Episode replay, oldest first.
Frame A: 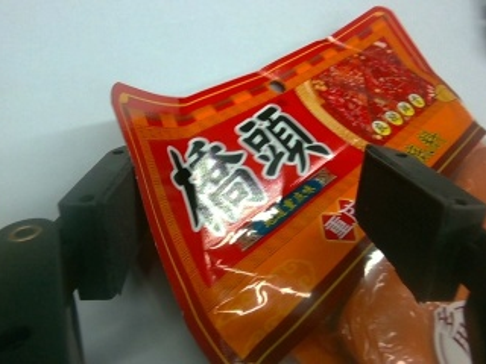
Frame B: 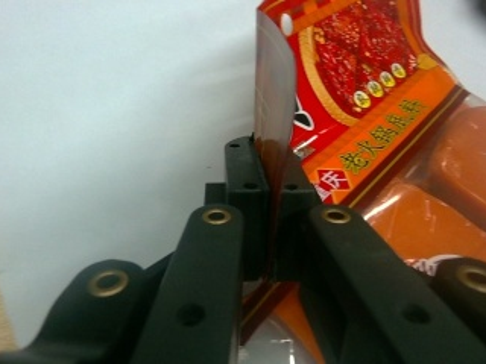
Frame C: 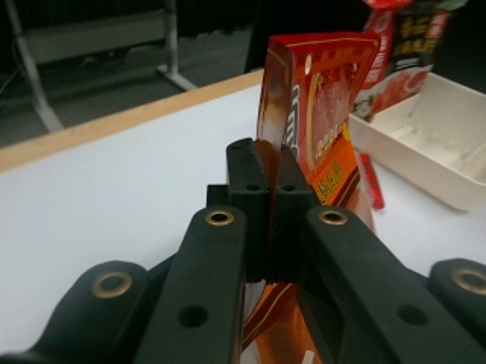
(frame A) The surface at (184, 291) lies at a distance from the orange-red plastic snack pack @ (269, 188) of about 5 centimeters.
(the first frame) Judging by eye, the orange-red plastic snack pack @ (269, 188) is 12 centimeters from the camera.
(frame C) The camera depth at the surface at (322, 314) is 7 centimeters.
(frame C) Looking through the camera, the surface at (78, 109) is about 169 centimeters away.
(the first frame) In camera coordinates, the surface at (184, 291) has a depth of 9 centimeters.
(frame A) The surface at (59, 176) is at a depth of 10 centimeters.
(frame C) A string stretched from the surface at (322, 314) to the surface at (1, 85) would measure 221 centimeters.
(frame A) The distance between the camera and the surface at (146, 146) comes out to 11 centimeters.
